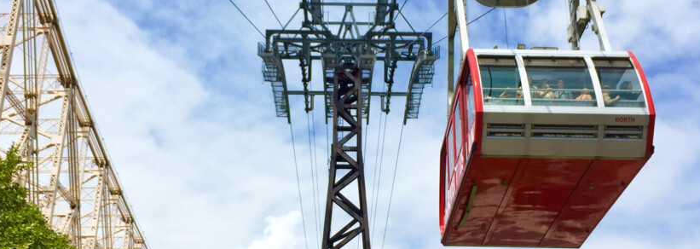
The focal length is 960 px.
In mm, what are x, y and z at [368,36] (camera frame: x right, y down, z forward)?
(596, -2802, 30437)

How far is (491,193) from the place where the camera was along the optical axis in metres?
19.8

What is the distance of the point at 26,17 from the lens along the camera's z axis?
32.8 metres

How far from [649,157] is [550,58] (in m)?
2.68

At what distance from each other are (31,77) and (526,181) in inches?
729

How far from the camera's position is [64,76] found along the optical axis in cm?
3782

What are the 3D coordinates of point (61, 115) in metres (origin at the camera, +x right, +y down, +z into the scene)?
(-11.18, -0.35, 37.14)

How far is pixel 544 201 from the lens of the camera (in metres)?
20.4

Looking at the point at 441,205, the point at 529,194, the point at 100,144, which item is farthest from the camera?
the point at 100,144

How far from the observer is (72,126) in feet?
126

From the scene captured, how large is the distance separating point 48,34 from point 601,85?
2169cm

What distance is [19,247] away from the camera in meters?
16.4

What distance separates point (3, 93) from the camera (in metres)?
26.3

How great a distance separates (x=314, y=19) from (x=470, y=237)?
1021 centimetres

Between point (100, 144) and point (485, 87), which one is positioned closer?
point (485, 87)

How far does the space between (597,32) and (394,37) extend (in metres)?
11.2

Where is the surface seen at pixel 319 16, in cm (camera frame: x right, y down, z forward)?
(-96, -338, 3000)

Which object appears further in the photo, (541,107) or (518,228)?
(518,228)

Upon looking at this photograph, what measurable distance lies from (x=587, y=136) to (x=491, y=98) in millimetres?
2019

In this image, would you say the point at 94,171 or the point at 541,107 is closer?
the point at 541,107

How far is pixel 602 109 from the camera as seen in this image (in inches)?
705

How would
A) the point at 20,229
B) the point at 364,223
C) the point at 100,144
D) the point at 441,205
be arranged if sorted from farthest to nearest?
the point at 100,144 > the point at 364,223 > the point at 441,205 > the point at 20,229

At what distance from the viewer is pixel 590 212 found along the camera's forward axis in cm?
2096
